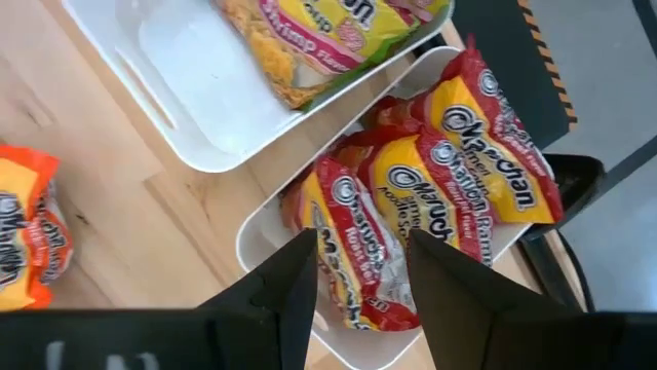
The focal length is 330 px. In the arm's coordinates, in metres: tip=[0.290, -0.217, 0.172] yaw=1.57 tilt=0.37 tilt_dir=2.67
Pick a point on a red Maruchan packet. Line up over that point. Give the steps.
Red Maruchan packet: at (326, 200)
Spot straight below the gripper: (328, 217)
Gap right in the image ≈ 0.000 m
Gap up in the image ≈ 0.009 m
Image right, in the arm's axes = (cos(yaw), sin(yaw)) = (cos(1.57), sin(1.57)) = (0.001, 1.000)
Image up, in the arm's axes = (-sin(yaw), cos(yaw)) = (-1.000, 0.001)
Move = gap right * image right + gap up * image up = 0.000 * (0.001, 1.000) + 0.009 * (-1.000, 0.001) = (-0.009, 0.000) m
New position = tip + move = (0.290, -0.217) + (-0.009, 0.000) = (0.281, -0.217) m
Distance to move = sqrt((-0.009)^2 + 0.000^2) = 0.009 m
Lined up already (within 0.02 m)? 0.009 < 0.02, so yes
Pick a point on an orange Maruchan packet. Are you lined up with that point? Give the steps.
Orange Maruchan packet: at (28, 168)
Spot straight below the gripper: (328, 217)
Gap right in the image ≈ -0.185 m
Gap up in the image ≈ 0.028 m
Image right, in the arm's axes = (cos(yaw), sin(yaw)) = (cos(1.57), sin(1.57)) = (0.001, 1.000)
Image up, in the arm's axes = (-sin(yaw), cos(yaw)) = (-1.000, 0.001)
Move = gap right * image right + gap up * image up = -0.185 * (0.001, 1.000) + 0.028 * (-1.000, 0.001) = (-0.028, -0.185) m
New position = tip + move = (0.290, -0.217) + (-0.028, -0.185) = (0.262, -0.402) m
Distance to move = sqrt((-0.028)^2 + (-0.185)^2) = 0.187 m
Lined up (within 0.02 m)? 0.187 >= 0.02, so no
